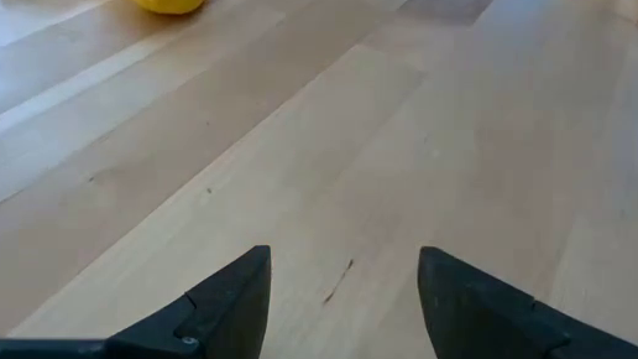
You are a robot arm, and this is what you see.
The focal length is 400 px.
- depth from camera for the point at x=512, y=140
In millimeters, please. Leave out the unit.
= 203
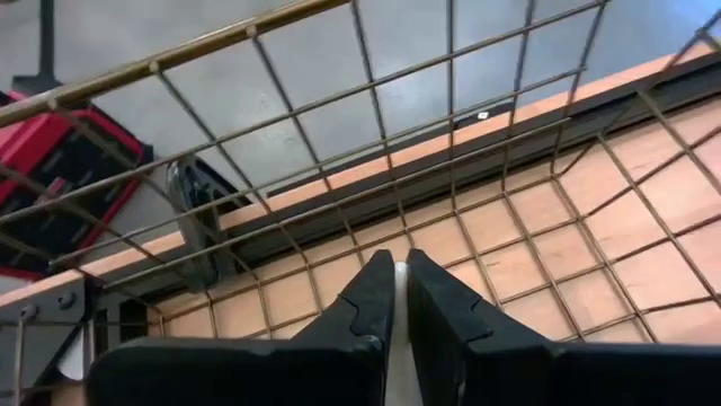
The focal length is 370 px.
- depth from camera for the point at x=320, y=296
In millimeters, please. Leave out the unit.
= 191
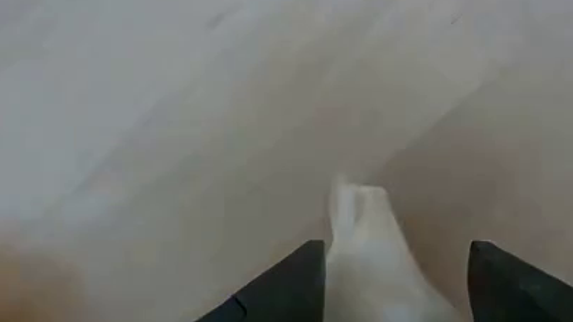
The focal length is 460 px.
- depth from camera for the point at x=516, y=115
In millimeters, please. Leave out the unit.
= 118
